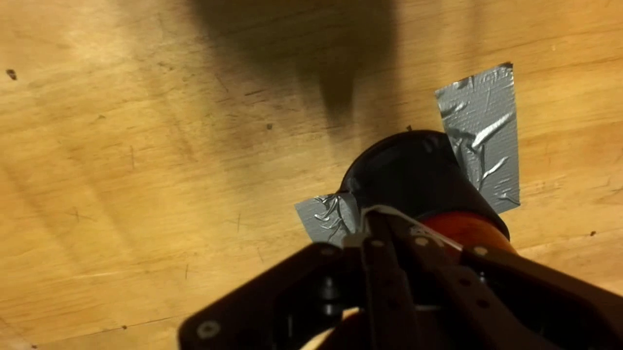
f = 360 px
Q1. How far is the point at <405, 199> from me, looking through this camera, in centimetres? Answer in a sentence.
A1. The point at <405, 199> sits 21 centimetres from the camera.

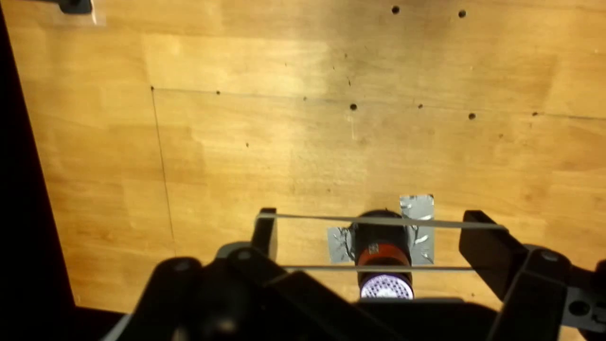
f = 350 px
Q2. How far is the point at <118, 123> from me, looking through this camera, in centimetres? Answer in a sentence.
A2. The point at <118, 123> sits 58 centimetres from the camera.

